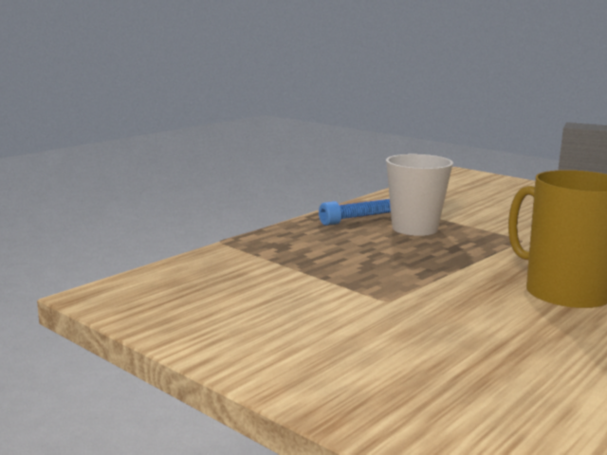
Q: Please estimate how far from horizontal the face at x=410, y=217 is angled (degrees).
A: 82
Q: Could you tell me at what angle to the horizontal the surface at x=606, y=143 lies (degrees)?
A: 90
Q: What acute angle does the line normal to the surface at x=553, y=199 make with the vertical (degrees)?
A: 89
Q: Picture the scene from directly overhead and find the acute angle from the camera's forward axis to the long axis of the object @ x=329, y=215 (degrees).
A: 63
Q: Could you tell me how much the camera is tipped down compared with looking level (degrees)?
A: 18
